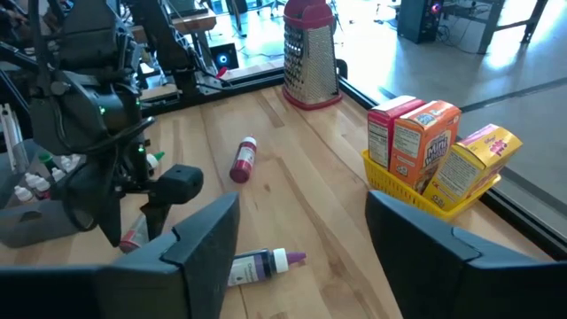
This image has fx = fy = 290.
To line up with the yellow basket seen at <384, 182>, the gripper must shift right.
The left/right gap between the gripper fingers and the small red-capped bottle seen at <241, 171> measures 7.8 centimetres left.
In this image, the depth of the small red-capped bottle seen at <241, 171> is roughly 47.9 centimetres.
